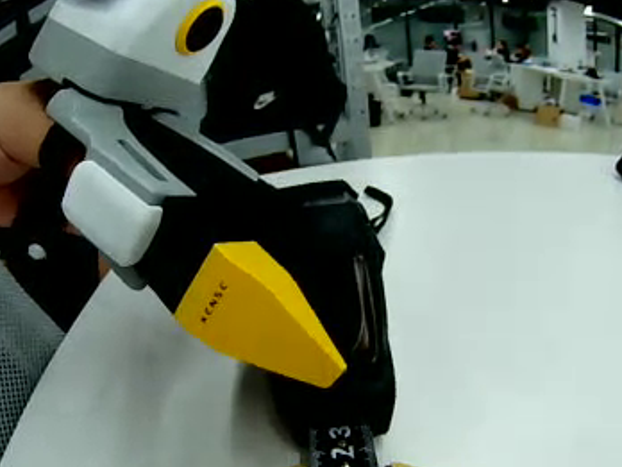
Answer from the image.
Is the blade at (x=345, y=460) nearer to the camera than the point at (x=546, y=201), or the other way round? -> The blade at (x=345, y=460) is closer.
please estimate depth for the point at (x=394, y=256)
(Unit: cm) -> Approximately 27.1 cm.
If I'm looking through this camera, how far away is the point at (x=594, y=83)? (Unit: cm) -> Its depth is about 333.5 cm.
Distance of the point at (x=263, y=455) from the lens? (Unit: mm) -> Depth: 142 mm.
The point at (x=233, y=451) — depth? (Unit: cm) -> Around 14.5 cm.
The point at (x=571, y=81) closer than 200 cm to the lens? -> no
